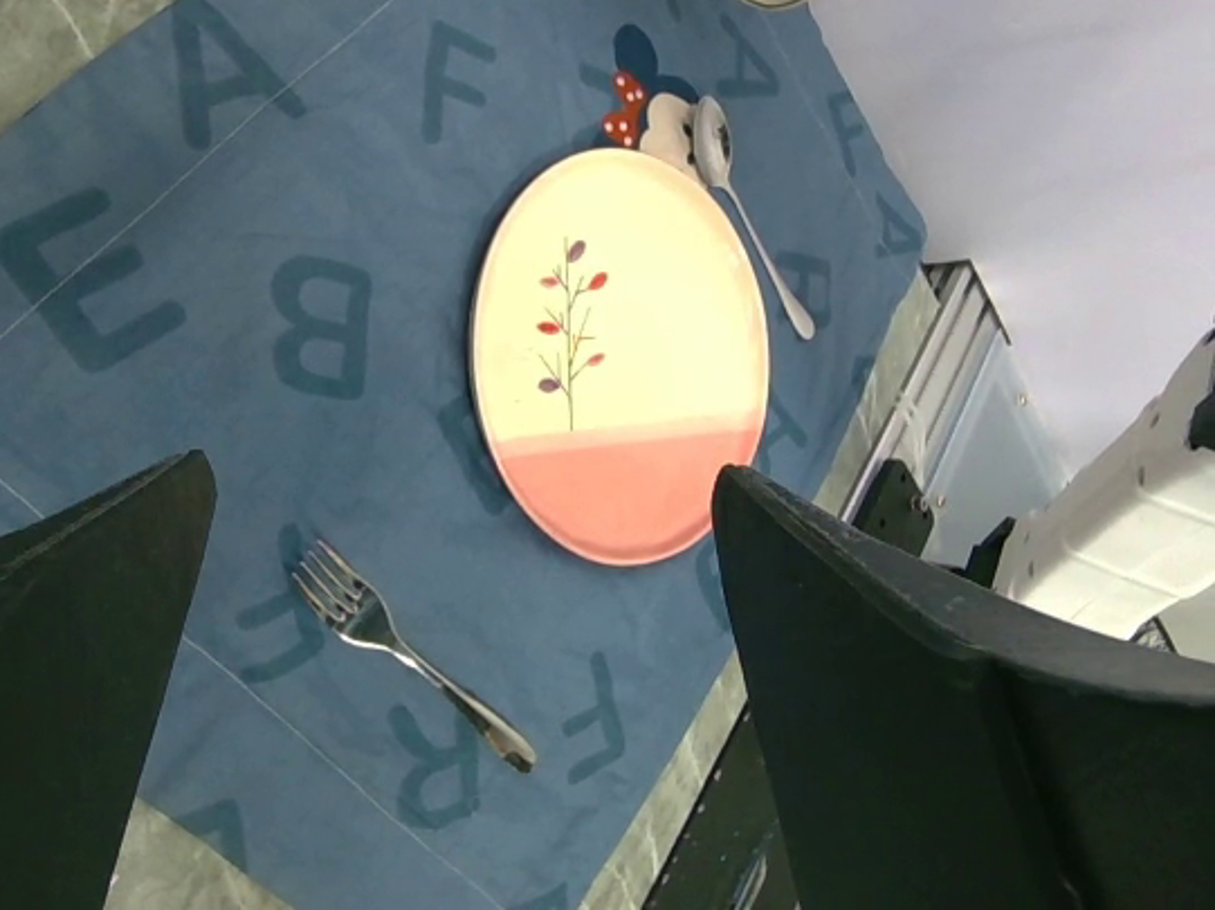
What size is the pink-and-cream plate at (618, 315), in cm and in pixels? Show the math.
Actual span ≈ 20.9 cm
Opposite edges: (619, 151), (619, 565)
Span in the image = 565 - 151 = 414 px
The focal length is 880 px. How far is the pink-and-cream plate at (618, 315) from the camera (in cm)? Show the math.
Distance from the camera = focal length × actual span / span in the image = 880 × 20.9 / 414 = 44.4 cm
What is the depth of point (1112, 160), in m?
0.568
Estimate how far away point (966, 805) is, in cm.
6.9
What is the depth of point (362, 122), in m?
0.368
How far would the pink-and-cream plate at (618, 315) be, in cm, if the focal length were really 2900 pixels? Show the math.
Distance from the camera = focal length × actual span / span in the image = 2900 × 20.9 / 414 = 146.4 cm
